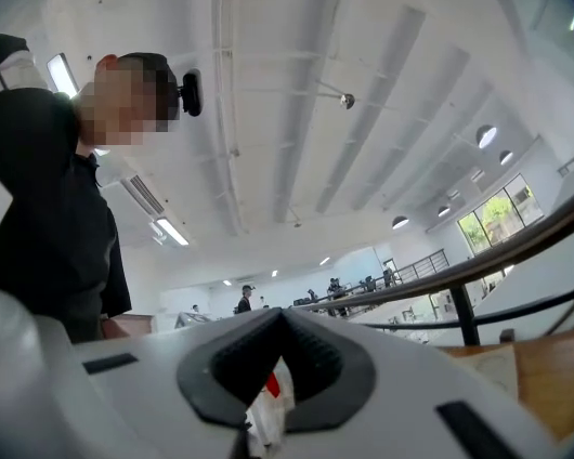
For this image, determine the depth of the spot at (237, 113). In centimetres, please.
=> ~205.1 centimetres
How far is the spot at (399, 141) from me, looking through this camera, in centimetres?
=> ~332.7 centimetres
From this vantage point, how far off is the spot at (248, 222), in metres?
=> ~4.638 metres
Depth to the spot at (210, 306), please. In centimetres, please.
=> ~431.0 centimetres
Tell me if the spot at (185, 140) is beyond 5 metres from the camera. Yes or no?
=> No
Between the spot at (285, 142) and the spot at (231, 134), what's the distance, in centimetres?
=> ~102.9 centimetres
